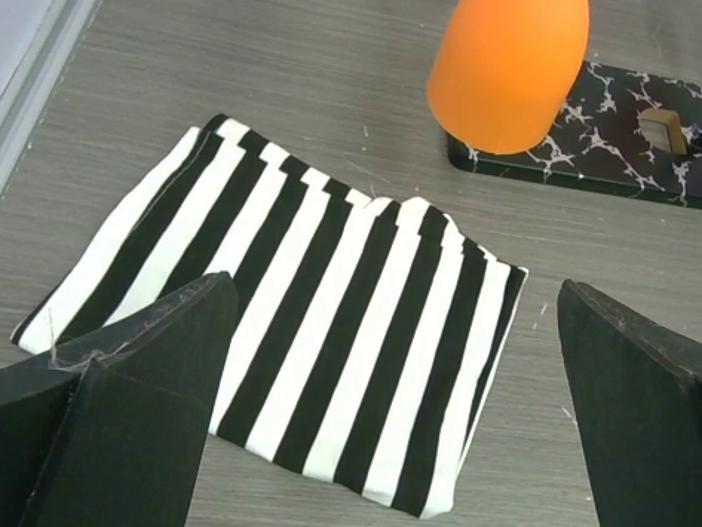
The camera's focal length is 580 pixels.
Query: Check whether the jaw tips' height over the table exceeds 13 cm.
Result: Yep
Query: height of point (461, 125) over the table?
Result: 13.8 cm
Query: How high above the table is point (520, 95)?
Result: 17.4 cm
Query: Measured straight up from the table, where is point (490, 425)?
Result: 0.0 cm
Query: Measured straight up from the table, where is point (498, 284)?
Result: 1.7 cm
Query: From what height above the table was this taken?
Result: 39.5 cm
